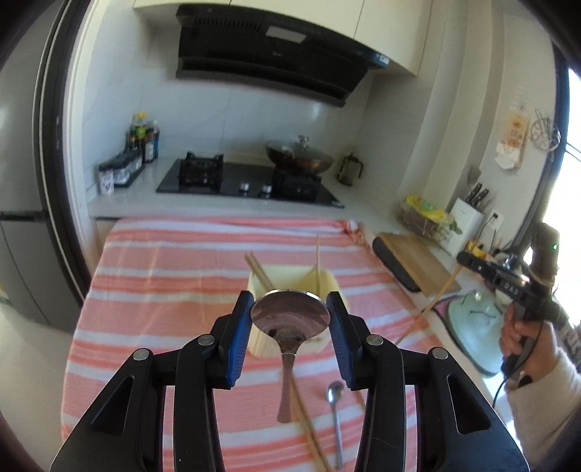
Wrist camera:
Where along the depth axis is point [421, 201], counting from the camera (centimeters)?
90.8
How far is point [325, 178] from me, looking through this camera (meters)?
1.258
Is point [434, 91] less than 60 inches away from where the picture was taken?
yes
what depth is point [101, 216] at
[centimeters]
55.4
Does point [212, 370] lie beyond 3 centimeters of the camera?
yes
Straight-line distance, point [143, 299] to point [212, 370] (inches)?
17.4
